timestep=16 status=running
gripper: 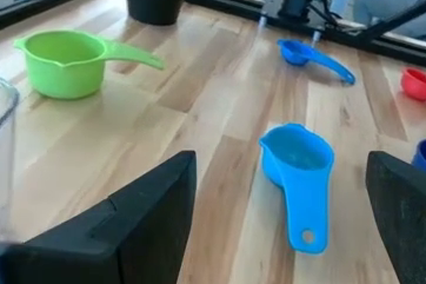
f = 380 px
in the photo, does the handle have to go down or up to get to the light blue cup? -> down
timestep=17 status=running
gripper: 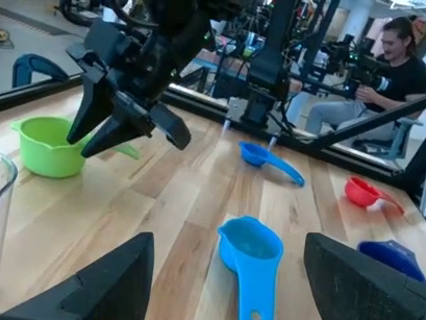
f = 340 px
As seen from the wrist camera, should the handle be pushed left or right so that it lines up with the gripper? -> left
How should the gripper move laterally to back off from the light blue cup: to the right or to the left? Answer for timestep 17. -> left
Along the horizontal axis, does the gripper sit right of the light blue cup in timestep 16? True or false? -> false
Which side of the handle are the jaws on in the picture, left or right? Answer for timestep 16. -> right
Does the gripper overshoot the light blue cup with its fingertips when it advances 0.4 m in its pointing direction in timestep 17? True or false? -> true
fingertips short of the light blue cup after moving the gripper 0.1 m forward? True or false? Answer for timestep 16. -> true
